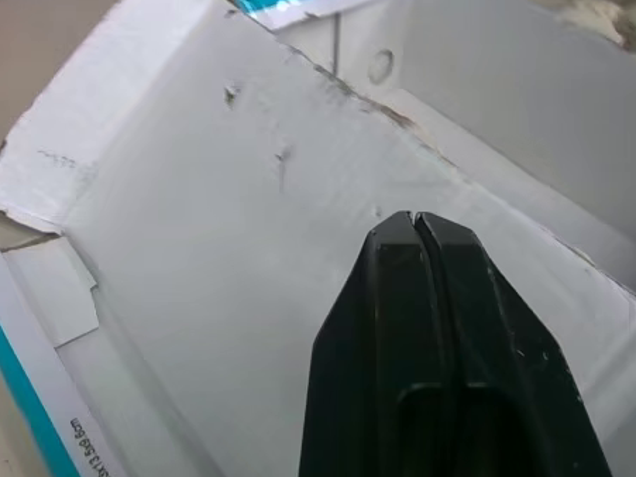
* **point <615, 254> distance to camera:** 0.264 m.
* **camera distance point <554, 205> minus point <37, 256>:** 0.045 m.
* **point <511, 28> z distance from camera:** 0.271 m.
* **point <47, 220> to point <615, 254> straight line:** 0.263 m.
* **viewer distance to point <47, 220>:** 0.245 m.
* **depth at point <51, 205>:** 0.244 m.
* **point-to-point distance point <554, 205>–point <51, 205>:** 0.242 m.
